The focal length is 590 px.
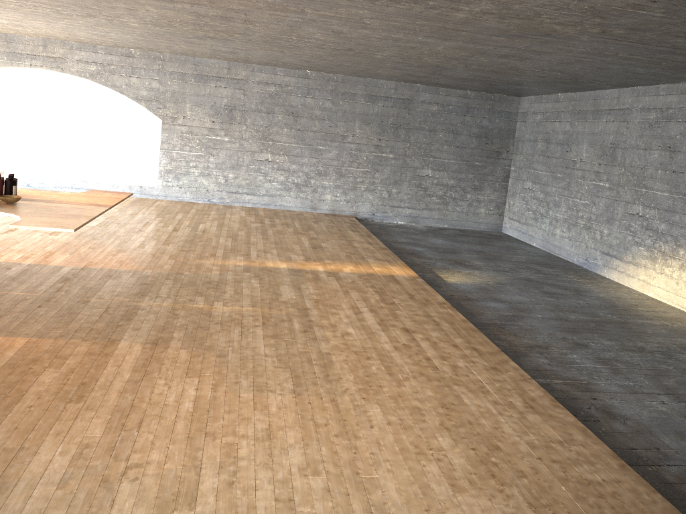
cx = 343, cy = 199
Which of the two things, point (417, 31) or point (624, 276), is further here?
point (624, 276)

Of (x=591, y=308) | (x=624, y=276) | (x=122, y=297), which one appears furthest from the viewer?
(x=624, y=276)

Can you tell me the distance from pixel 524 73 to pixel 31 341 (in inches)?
251

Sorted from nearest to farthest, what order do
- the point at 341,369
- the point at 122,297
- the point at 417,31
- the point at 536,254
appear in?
1. the point at 341,369
2. the point at 122,297
3. the point at 417,31
4. the point at 536,254

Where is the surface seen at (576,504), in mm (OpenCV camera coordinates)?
(1028, 1343, 2604)

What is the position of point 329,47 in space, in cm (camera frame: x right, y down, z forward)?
(-17, -186, 720)

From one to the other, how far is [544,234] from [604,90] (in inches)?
101

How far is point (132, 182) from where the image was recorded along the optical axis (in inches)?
416

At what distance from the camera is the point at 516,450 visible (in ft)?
9.88

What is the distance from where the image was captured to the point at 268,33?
6.66m

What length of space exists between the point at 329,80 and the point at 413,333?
6760 mm

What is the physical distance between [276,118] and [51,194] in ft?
19.3

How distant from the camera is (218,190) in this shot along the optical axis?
10.5 meters

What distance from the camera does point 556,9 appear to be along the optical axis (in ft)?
13.5

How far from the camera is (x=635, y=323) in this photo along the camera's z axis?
594 centimetres

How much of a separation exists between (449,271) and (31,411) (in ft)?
17.6

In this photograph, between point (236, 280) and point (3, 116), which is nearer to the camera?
point (236, 280)

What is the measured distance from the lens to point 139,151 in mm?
10526

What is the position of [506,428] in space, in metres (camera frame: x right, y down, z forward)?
(0.89, 1.26, 3.24)

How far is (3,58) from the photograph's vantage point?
9.69 metres

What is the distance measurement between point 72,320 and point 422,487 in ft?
9.05

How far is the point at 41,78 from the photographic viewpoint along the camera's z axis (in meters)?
10.1

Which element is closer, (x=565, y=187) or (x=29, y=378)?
(x=29, y=378)
